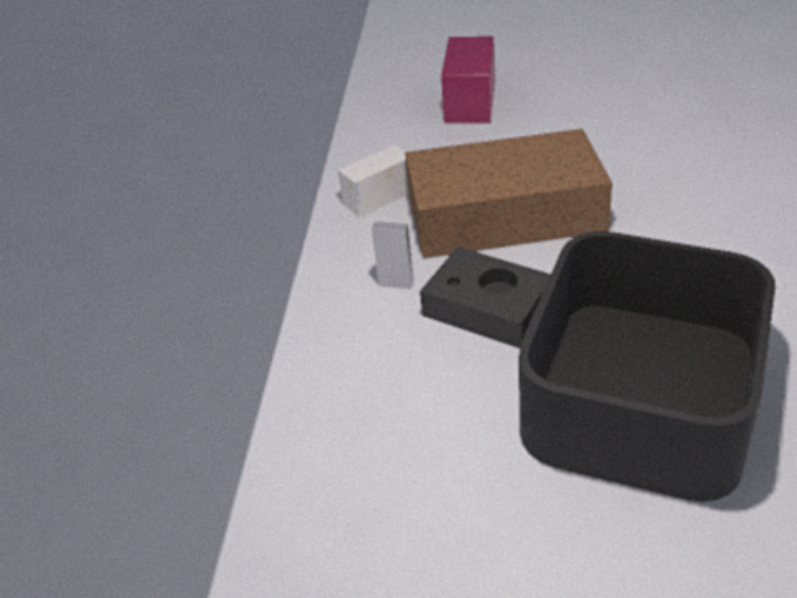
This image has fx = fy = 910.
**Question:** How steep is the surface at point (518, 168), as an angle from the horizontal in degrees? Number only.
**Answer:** 0

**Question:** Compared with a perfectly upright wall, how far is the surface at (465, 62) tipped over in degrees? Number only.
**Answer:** 90

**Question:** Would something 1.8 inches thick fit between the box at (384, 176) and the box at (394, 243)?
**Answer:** Yes

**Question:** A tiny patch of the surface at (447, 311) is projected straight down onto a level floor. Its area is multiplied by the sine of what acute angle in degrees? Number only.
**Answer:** 0

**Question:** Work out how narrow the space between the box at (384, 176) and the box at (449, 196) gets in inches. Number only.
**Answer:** 0.3

